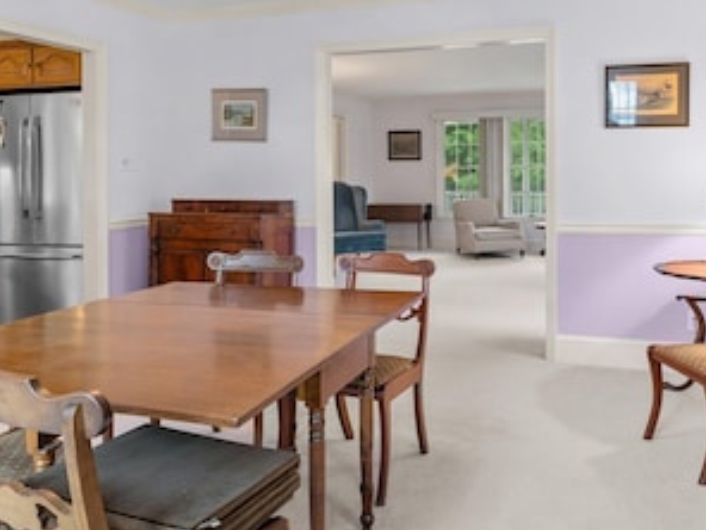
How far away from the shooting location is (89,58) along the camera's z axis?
175 inches

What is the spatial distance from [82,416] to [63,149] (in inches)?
153

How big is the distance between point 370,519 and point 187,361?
960 mm

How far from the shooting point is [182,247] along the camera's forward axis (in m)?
4.63

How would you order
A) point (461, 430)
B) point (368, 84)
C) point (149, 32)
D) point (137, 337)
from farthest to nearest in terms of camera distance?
point (368, 84), point (149, 32), point (461, 430), point (137, 337)

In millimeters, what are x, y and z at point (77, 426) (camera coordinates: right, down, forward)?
(-435, 249, 1153)

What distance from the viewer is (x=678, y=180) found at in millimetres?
3902

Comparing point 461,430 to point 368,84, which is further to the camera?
point 368,84

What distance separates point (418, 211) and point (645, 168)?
246 inches

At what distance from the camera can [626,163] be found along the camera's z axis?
399cm

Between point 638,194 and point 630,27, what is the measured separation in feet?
3.32

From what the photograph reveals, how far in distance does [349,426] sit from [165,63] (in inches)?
126

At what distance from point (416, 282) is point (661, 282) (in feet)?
13.1

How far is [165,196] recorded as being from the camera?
513cm

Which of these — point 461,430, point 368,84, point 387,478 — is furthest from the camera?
point 368,84

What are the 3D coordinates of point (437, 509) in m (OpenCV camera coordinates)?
(0.31, 0.84, 2.48)

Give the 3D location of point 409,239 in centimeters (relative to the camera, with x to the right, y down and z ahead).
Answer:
(91, -43, 1065)

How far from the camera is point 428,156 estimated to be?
1039cm

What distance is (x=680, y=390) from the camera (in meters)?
3.61

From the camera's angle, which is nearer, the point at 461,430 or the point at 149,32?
the point at 461,430

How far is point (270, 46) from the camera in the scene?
478 centimetres

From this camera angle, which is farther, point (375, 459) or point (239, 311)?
point (375, 459)

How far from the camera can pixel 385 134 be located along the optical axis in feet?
34.7
